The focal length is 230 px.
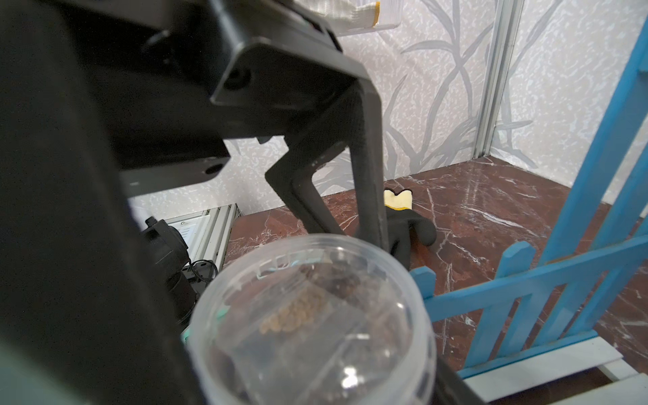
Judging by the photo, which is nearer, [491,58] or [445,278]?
[445,278]

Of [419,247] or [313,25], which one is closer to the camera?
[313,25]

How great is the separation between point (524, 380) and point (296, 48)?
0.316 m

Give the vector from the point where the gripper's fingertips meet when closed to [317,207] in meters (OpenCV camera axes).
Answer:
(0.000, -0.049, 0.022)

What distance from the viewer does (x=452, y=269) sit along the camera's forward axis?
345 millimetres

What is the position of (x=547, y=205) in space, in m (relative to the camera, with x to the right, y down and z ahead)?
(0.430, 0.003, 0.423)

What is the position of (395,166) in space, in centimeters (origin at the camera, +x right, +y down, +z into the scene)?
(23.0, -10.2, 66.4)

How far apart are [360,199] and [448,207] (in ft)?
1.475

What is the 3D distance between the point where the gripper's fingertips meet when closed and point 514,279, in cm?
15.0

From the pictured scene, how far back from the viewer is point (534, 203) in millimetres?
436

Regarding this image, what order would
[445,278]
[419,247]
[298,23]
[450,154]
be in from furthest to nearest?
1. [450,154]
2. [419,247]
3. [445,278]
4. [298,23]

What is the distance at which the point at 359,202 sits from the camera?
0.095m

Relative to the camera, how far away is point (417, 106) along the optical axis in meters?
0.598

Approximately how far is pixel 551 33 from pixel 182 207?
36.24 inches

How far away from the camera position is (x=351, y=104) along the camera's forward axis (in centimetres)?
8.9

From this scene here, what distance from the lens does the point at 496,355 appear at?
0.760 ft

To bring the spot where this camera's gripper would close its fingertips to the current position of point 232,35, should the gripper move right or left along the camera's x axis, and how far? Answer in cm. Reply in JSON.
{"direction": "left", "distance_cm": 1.9}

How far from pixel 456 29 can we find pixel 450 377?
692 millimetres

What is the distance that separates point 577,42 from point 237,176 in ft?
2.477

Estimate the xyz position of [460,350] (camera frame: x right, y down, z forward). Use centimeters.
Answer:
(16.3, 15.4, 25.7)

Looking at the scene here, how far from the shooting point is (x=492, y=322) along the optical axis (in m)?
0.190

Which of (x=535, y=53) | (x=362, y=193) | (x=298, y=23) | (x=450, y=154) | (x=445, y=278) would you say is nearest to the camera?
(x=298, y=23)

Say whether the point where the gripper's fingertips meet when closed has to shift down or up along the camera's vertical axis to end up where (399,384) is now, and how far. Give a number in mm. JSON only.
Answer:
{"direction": "up", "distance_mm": 16}

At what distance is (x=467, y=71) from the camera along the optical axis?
576 mm

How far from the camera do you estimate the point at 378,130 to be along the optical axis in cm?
9.4

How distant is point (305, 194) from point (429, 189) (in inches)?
19.39

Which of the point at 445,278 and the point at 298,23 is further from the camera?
the point at 445,278
